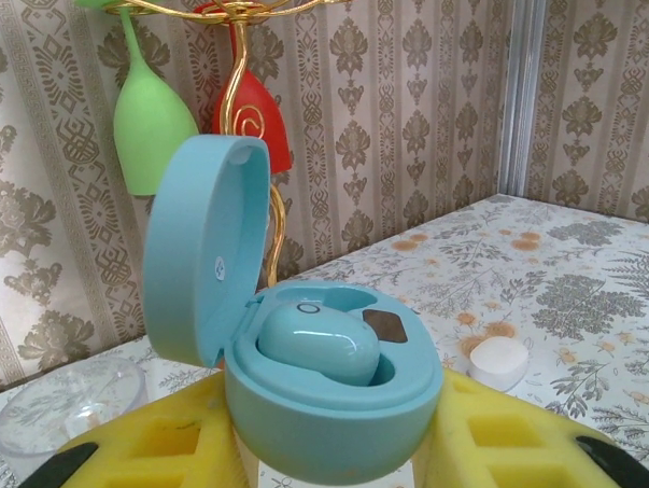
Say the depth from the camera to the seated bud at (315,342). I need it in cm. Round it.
7 cm
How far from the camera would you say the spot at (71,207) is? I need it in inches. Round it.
16 in
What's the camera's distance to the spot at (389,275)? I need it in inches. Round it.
23 in
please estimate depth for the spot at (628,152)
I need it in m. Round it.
0.72 m
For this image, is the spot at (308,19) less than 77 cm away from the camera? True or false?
True
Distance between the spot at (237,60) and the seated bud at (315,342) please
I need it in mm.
330 mm
